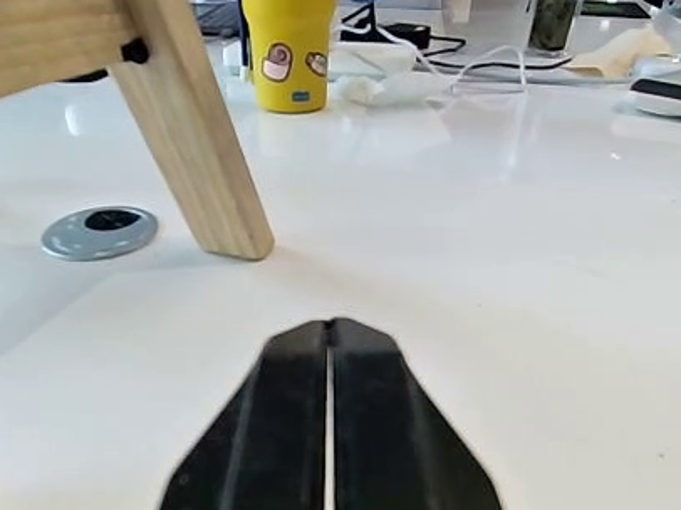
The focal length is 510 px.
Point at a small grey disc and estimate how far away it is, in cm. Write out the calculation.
Location: (99, 230)
Opposite edges: (41, 244), (156, 224)
Apparent size = √((156 − 41)² + (244 − 224)²) = 117 px
Real size ≈ 6.0 cm
Distance = focal length × real size ÷ apparent size = 510 × 6.0 ÷ 117 = 26.2 cm
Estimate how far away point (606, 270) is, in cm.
24.8
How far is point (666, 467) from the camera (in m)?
0.155
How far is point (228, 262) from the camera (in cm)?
25.5
